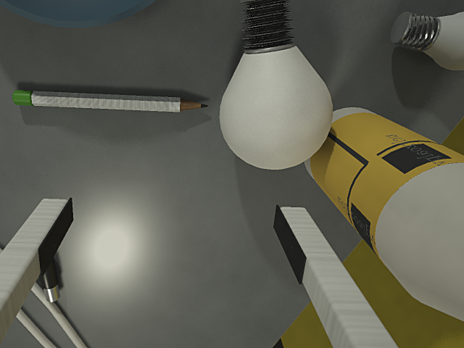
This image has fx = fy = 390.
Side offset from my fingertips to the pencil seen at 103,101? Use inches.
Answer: left by 1.7
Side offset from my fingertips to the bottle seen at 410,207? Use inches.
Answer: right by 3.3
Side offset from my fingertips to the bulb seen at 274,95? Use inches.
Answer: right by 1.8
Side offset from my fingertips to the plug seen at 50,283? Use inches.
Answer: left by 3.5
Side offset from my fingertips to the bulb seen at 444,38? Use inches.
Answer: right by 5.4
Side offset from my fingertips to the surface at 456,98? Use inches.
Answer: right by 6.6
